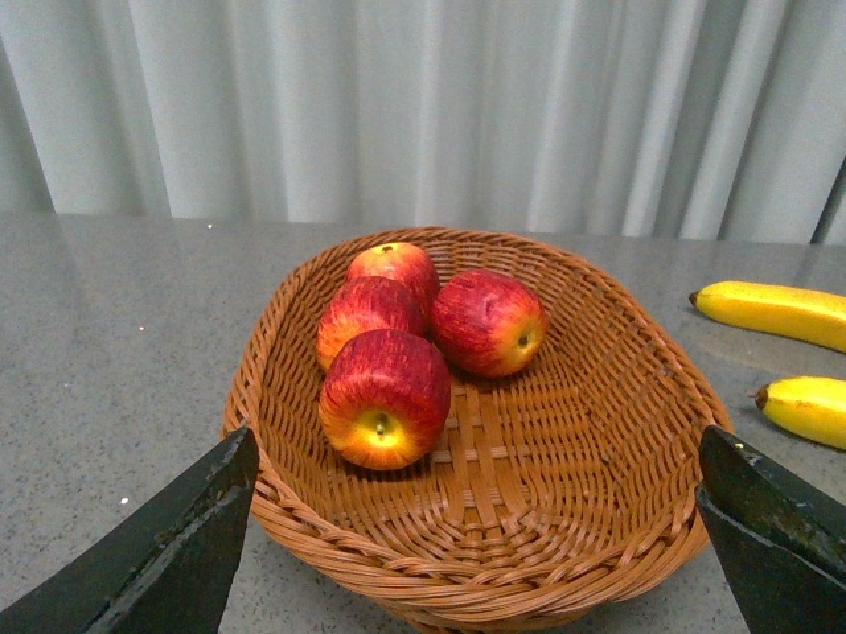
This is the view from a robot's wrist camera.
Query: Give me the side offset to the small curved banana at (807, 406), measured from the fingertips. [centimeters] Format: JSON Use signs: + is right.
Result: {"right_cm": 22.9}
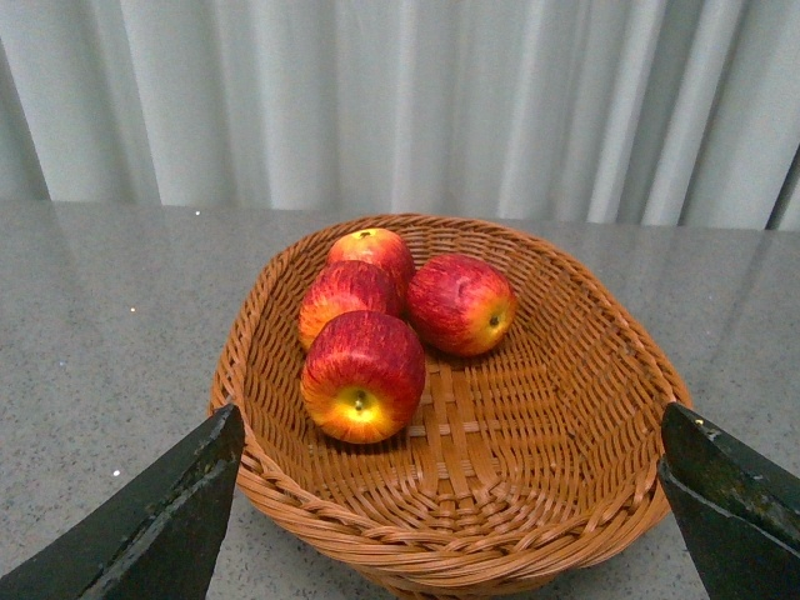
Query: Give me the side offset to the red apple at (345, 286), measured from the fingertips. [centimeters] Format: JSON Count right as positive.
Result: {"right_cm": -4.2}
